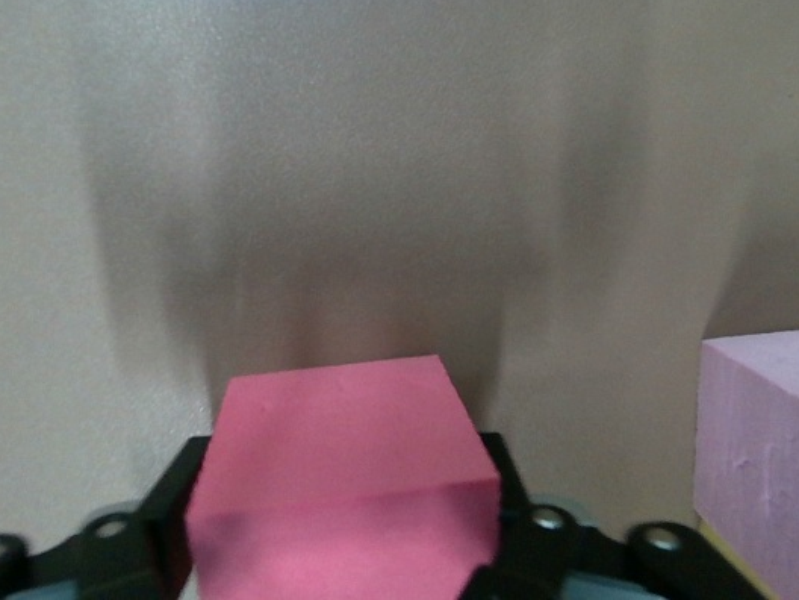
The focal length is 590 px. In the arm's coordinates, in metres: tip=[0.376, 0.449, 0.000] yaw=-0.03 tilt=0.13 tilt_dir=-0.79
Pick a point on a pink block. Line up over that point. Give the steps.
Pink block: pixel (348, 479)
Where the gripper would land: (346, 452)
Offset right in the picture ≈ -0.001 m
Offset up in the picture ≈ 0.022 m, ignoring height (the point only appears below the landing spot because of the viewpoint)
Picture right, in the arm's axes = (cos(yaw), sin(yaw)) = (cos(-0.03), sin(-0.03)) = (1.000, -0.030)
Picture up, in the arm's axes = (-sin(yaw), cos(yaw)) = (0.030, 1.000)
Move = offset right × picture right + offset up × picture up = -0.001 × (1.000, -0.030) + 0.022 × (0.030, 1.000) = (0.000, 0.022) m
Target = tip + move = (0.376, 0.449) + (0.000, 0.022) = (0.376, 0.471) m
Distance to move = √(0.000² + 0.022²) = 0.022 m
Lined up before moving (within 0.02 m)? 0.022 ≥ 0.02, so no
